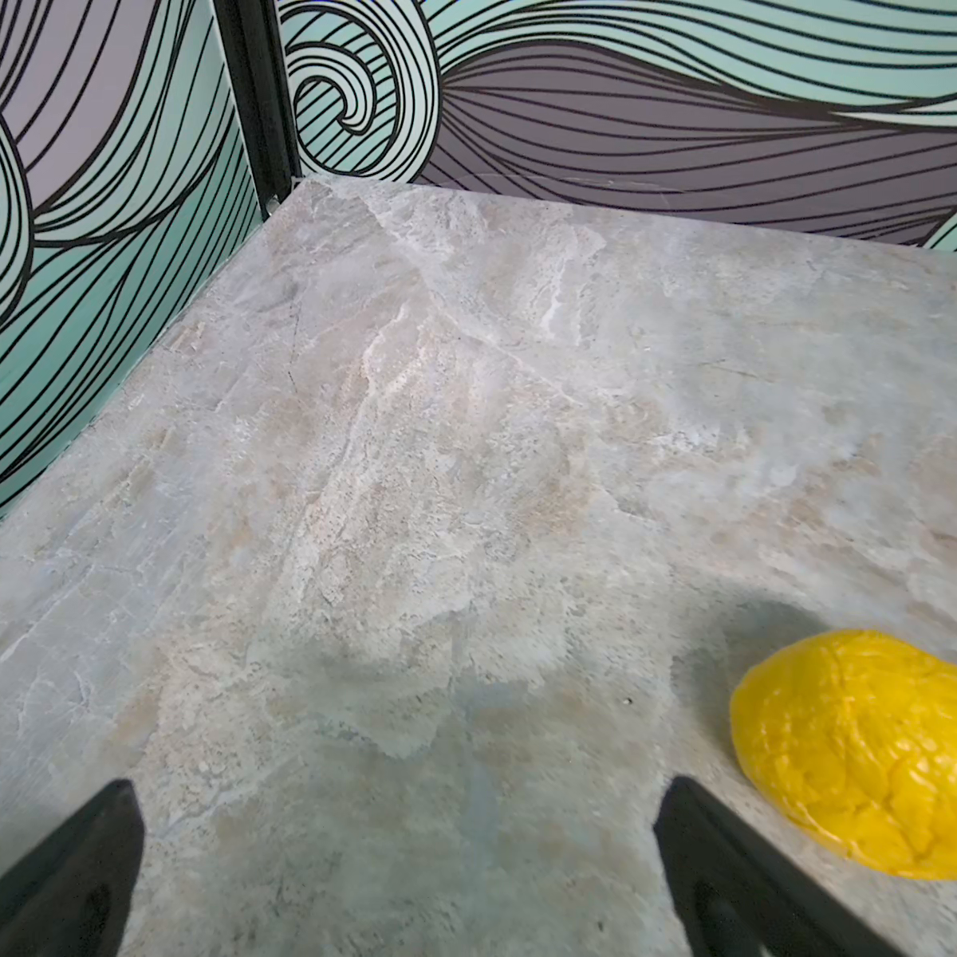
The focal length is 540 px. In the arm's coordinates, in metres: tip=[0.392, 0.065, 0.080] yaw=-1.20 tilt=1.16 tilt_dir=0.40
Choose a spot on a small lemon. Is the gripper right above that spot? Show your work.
Small lemon: at (880, 746)
Spot straight below the gripper: (407, 865)
Error right in the picture ≈ 0.109 m
Error up in the picture ≈ 0.015 m
Picture right, in the arm's axes = (cos(yaw), sin(yaw)) = (cos(-1.20), sin(-1.20)) = (0.362, -0.932)
Picture up, in the arm's axes = (-sin(yaw), cos(yaw)) = (0.932, 0.362)
Move = error right × picture right + error up × picture up = 0.109 × (0.362, -0.932) + 0.015 × (0.932, 0.362) = (0.053, -0.096) m
Target = tip + move = (0.392, 0.065) + (0.053, -0.096) = (0.445, -0.031) m
Length of the move = √(0.053² + (-0.096)²) = 0.110 m
Lined up (within 0.02 m)? 0.110 ≥ 0.02, so no
